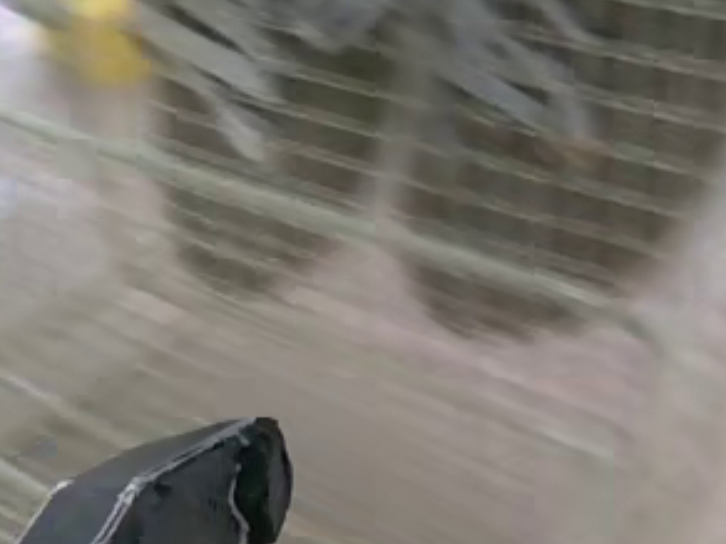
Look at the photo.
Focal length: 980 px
I wonder if point (724, 532) is further away from the camera than point (142, 281). True or false? false
Which is farther from the spot the photo was taken from, point (95, 314) or point (612, 224)? point (95, 314)
Point (65, 294) closer than 40 inches to the lens? True or false? true
In this picture, how far from the camera is point (105, 321)? approximately 16.9 inches
Range to point (157, 356)? approximately 16.1 inches
Compute the norm of the vector from point (612, 224) to point (65, 294). approximately 10.6 inches
